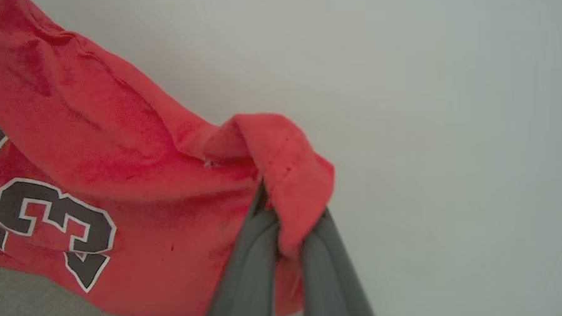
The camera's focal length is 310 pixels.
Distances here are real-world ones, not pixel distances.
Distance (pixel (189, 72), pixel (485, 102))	10.0 in.
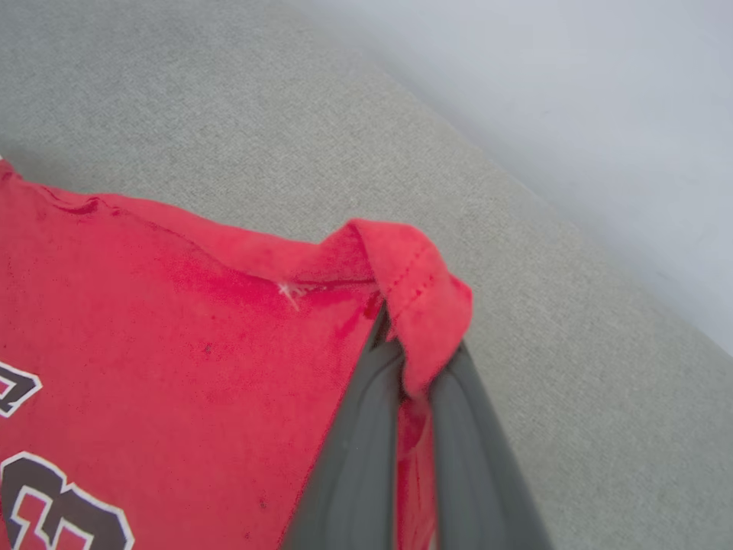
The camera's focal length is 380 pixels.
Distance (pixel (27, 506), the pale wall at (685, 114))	21.8 in.
